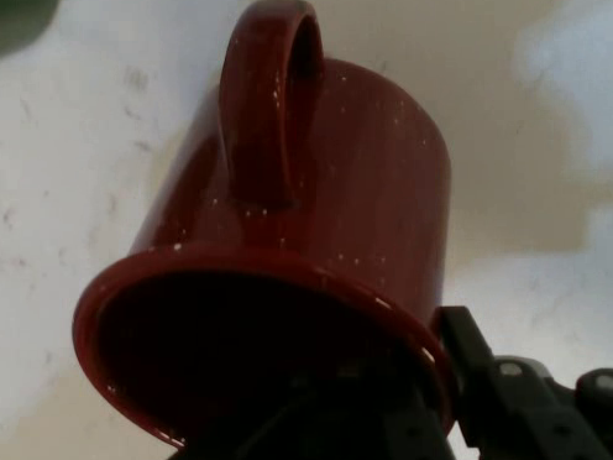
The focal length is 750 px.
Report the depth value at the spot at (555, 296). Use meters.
Roughly 0.285 m.
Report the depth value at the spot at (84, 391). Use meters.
Roughly 0.351 m.
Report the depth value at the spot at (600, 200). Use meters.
Roughly 0.267 m.
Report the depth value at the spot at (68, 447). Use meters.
Roughly 0.367 m.
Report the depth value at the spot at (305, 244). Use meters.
Roughly 0.138 m.
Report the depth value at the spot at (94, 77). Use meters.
Roughly 0.286 m.
